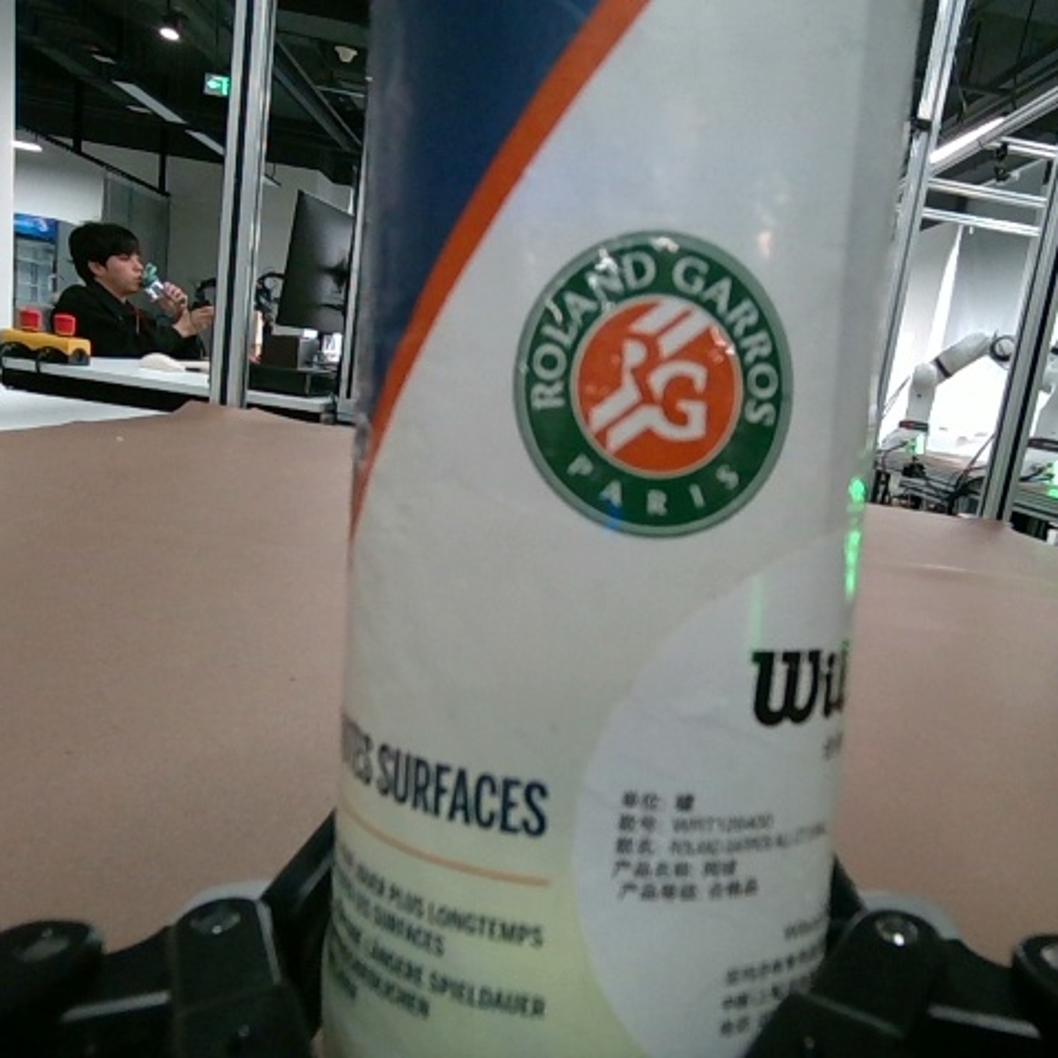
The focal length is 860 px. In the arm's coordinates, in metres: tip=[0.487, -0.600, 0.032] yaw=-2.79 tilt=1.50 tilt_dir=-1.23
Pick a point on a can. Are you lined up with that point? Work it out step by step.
Can: pixel (631, 199)
Spot straight below the gripper: (553, 1031)
Error right in the image ≈ -0.004 m
Error up in the image ≈ -0.063 m, after correcting for the viewing angle (in raw pixels, the point is above the landing spot)
Image right, in the arm's axes = (cos(yaw), sin(yaw)) = (cos(-2.79), sin(-2.79)) = (-0.939, -0.344)
Image up, in the arm's axes = (-sin(yaw), cos(yaw)) = (0.344, -0.939)
Move = error right × image right + error up × image up = -0.004 × (-0.939, -0.344) + (-0.063) × (0.344, -0.939) = (-0.018, 0.061) m
Target = tip + move = (0.487, -0.600) + (-0.018, 0.061) = (0.469, -0.539) m
Length of the move = √((-0.018)² + 0.061²) = 0.064 m
Lined up (within 0.02 m)? 0.064 ≥ 0.02, so no
